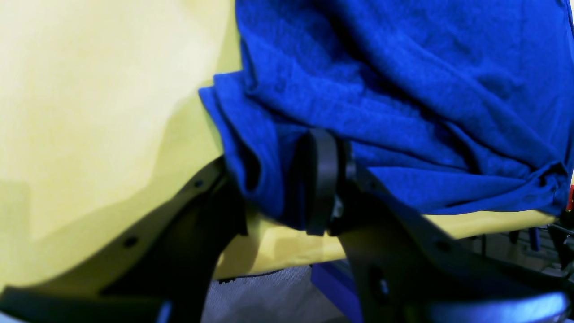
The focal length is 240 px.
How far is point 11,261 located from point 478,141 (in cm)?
26.8

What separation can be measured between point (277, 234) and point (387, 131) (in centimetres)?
8.7

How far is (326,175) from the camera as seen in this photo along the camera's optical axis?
87 millimetres

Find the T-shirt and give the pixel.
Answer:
(403, 89)

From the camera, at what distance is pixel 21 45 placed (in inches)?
3.05

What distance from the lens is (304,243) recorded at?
14.3 centimetres

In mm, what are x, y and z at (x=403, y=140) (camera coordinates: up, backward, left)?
(15, -153, -70)

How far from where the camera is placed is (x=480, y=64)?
0.612 feet

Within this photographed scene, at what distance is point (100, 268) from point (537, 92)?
327 mm

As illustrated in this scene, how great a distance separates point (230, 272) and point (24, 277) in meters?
0.079

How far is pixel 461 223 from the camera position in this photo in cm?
19.9

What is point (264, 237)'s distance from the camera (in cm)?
13.1

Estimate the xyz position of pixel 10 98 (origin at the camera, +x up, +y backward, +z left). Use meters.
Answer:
(0.022, -0.078, 0.093)

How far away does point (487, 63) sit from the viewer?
0.622 ft

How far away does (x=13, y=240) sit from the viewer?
8.5cm
